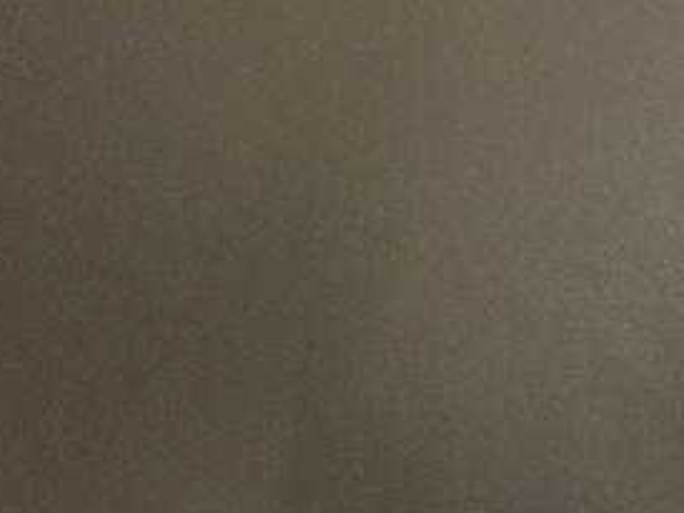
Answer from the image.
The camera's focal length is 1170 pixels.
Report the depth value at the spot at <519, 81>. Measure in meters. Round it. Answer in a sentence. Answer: The distance between the lens and the spot at <519, 81> is 0.29 meters.
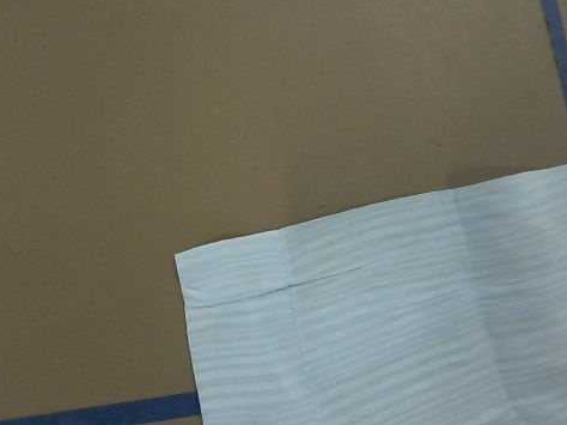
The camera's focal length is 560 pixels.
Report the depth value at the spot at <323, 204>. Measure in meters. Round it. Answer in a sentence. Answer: The distance between the lens and the spot at <323, 204> is 0.27 meters.
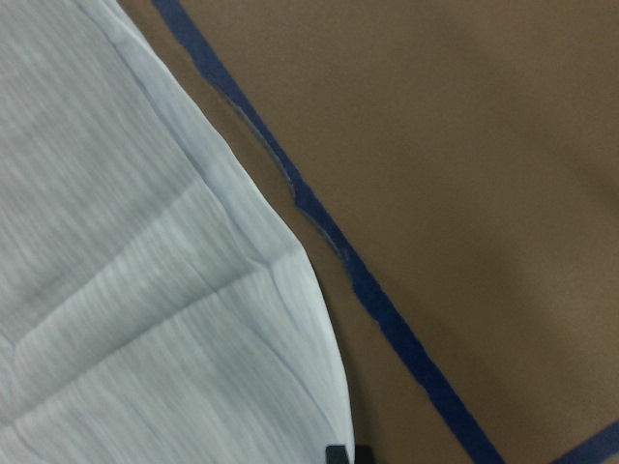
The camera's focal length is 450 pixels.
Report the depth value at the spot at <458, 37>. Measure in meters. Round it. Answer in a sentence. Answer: The distance between the lens and the spot at <458, 37> is 0.17 meters.
